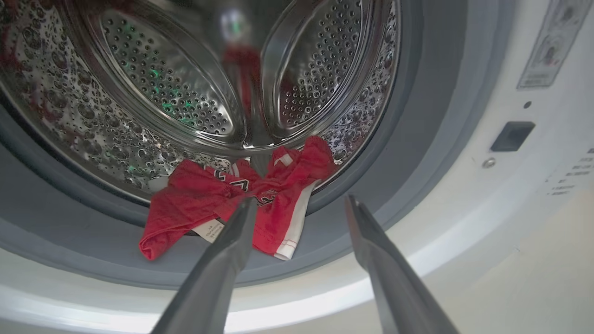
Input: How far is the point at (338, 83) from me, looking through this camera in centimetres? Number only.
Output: 41.4
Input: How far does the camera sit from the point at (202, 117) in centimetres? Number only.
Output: 44.2
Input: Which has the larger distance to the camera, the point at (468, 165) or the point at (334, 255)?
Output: point at (334, 255)
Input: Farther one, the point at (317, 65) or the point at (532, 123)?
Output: point at (317, 65)
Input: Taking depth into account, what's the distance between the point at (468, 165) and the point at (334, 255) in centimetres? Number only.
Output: 12.4
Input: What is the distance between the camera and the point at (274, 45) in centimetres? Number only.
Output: 36.9
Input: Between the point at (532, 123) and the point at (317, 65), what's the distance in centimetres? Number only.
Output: 34.0
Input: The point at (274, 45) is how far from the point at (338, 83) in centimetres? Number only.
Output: 12.9
